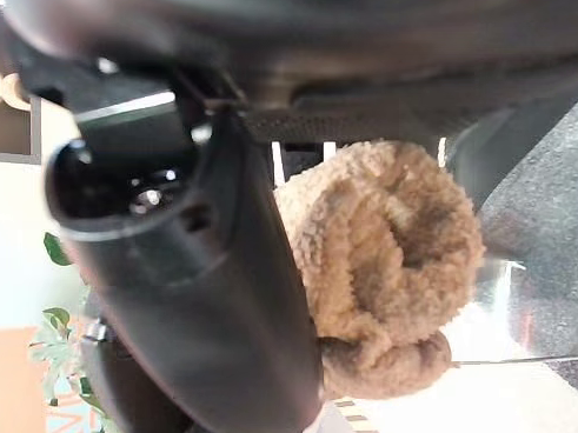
How far into the scene is the spot at pixel (163, 384), counting from the camera?

~8.1 cm

How far from the spot at pixel (398, 146) is the spot at pixel (520, 418)?

~74.8 cm

Depth of the spot at pixel (205, 248) from the viewer?

~6.2 cm

Give the 3D distance separating the spot at pixel (205, 248) and the spot at pixel (314, 74).

~3.4 cm

How much depth separates the spot at pixel (398, 146) from the spot at pixel (454, 430)?

~63.8 cm

Does the spot at pixel (520, 418) lie farther from the camera than the spot at pixel (314, 74)? Reply YES or NO.

YES

I'd like the distance from the camera to the spot at pixel (509, 52).

~5.2 cm

What's the distance between the spot at pixel (163, 384) and the spot at pixel (509, 52)?

~9.2 cm

